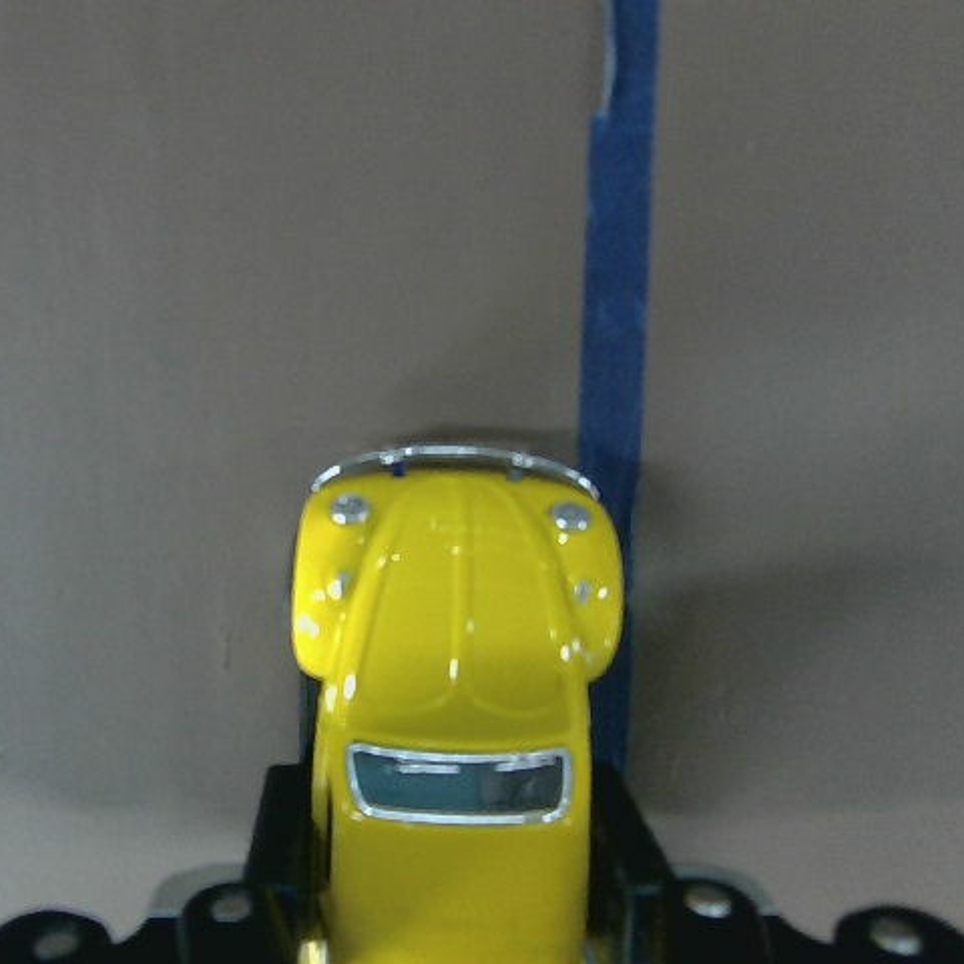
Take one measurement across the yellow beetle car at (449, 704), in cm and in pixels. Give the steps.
Physical span ≈ 3.7 cm
Opposite edges: (318, 704), (587, 704)
Apparent span = 587 - 318 = 269 px
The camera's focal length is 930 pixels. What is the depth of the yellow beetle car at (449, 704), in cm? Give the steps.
Distance = focal length · physical span / apparent span = 930 · 3.7 / 269 = 12.8 cm
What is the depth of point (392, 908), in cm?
12.2
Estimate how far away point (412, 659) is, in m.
0.125
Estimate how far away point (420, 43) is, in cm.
14.4
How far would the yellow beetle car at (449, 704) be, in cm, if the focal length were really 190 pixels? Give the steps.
Distance = focal length · physical span / apparent span = 190 · 3.7 / 269 = 2.6 cm
